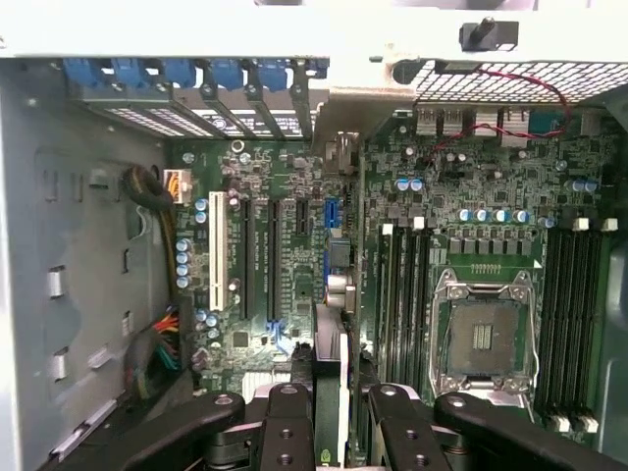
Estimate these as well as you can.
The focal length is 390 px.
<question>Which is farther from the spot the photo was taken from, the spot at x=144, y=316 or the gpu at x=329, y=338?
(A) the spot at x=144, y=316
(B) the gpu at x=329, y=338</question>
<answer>A</answer>
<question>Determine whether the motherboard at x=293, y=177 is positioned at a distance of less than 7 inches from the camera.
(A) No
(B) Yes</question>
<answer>A</answer>
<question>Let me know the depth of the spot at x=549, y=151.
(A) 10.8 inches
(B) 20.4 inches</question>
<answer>A</answer>
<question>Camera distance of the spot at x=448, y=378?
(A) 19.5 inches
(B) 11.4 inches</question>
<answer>B</answer>
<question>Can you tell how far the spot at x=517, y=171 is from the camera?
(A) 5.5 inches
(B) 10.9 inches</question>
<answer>B</answer>
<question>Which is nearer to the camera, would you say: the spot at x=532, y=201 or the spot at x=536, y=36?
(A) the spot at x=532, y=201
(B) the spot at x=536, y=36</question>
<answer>B</answer>
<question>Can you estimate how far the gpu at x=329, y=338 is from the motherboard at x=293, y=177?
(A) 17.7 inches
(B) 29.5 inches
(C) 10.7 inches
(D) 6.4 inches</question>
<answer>D</answer>
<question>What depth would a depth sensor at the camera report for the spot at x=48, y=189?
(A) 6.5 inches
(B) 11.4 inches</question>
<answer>A</answer>
